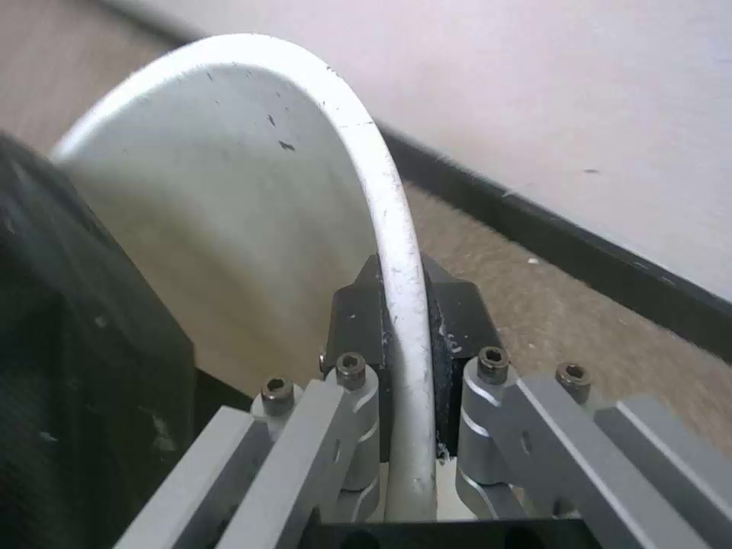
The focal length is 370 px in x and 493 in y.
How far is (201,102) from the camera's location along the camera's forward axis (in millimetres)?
176

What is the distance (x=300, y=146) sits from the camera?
171 mm

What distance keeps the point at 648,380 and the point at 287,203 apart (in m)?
0.361

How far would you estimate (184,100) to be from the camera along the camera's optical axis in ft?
0.579

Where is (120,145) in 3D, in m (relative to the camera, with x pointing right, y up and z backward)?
(-0.128, 0.051, -0.190)

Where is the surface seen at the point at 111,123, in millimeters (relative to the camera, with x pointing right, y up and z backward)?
(-128, 58, -183)

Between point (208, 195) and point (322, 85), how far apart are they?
101 millimetres

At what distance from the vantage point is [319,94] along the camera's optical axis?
144mm

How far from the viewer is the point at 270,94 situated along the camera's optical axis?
0.160 metres

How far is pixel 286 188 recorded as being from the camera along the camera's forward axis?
0.193 meters

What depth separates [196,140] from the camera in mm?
191

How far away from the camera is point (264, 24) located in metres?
0.480

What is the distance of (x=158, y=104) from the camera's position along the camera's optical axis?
17.9 centimetres

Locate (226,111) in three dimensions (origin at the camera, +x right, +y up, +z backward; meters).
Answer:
(-0.067, 0.059, -0.177)
